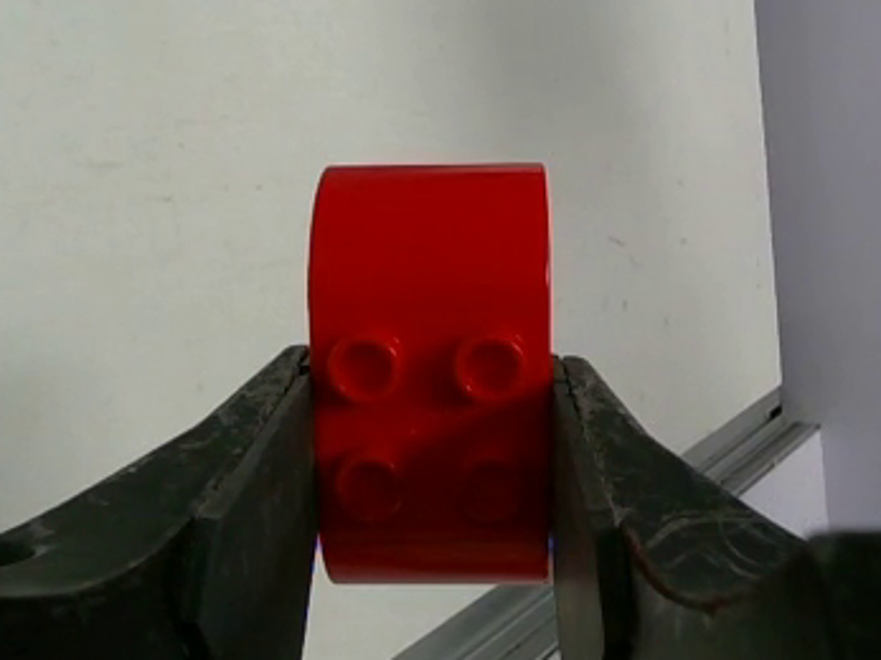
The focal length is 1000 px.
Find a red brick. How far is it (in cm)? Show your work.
Position in the image: (430, 316)
Endpoints: (430, 166), (430, 582)
Size in pixels = 582 - 166 = 416 px
Physical size ≈ 5.9 cm
Distance = focal length × physical size / size in pixels = 1000 × 5.9 / 416 = 14.2 cm
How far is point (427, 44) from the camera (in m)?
0.426
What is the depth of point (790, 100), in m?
0.768
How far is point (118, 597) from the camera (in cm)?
6.2
